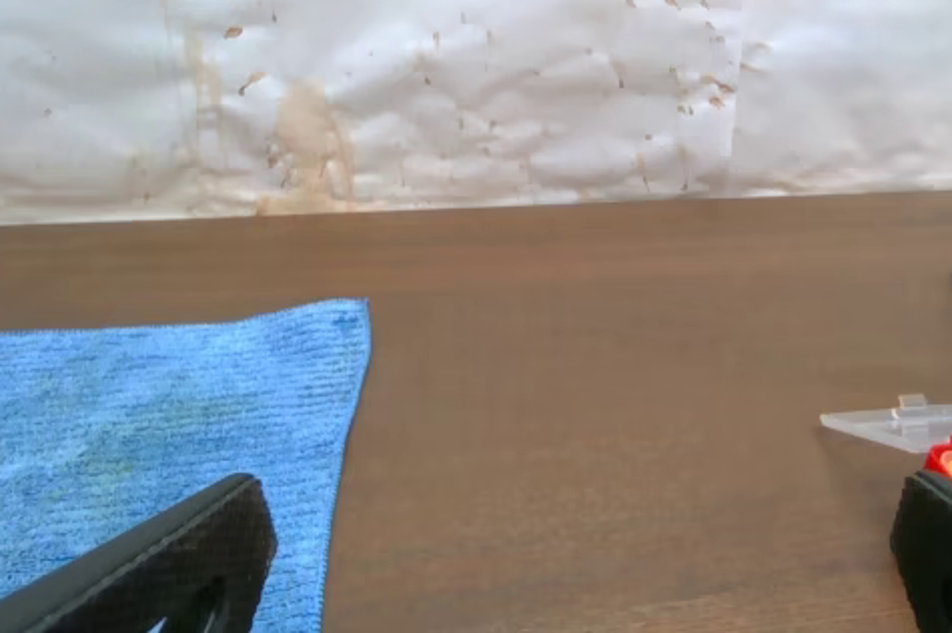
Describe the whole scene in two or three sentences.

A brown wood-grain surface has a blue cloth lying on its left side and a clear plastic piece next to something red at the right edge. Behind the surface is a wrinkled, whitish sheet with brown stains and spots. Two dark gripper fingers show at the lower left and lower right.

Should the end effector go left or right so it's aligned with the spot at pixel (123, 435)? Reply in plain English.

Left, I think.

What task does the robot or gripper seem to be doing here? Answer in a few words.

Possibly wiping or tidying a table

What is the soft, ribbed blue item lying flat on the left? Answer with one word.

Cloth

